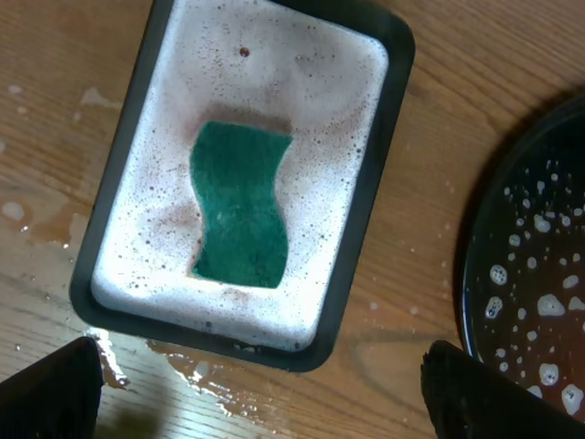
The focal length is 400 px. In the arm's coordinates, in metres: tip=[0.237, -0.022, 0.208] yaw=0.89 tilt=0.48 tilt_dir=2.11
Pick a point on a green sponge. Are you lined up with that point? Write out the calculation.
Green sponge: pixel (239, 151)
Going straight down, the gripper lands at: (214, 266)
Offset right in the image ≈ 0.016 m
Offset up in the image ≈ 0.080 m
Image right, in the arm's axes = (cos(yaw), sin(yaw)) = (cos(0.89), sin(0.89)) = (0.629, 0.777)
Image up, in the arm's axes = (-sin(yaw), cos(yaw)) = (-0.777, 0.629)
Move = offset right × image right + offset up × image up = 0.016 × (0.629, 0.777) + 0.080 × (-0.777, 0.629) = (-0.052, 0.063) m
Goal = tip + move = (0.237, -0.022) + (-0.052, 0.063) = (0.185, 0.041) m
Distance to move = √((-0.052)² + 0.063²) = 0.082 m
Lined up (within 0.02 m)? 0.082 ≥ 0.02, so no
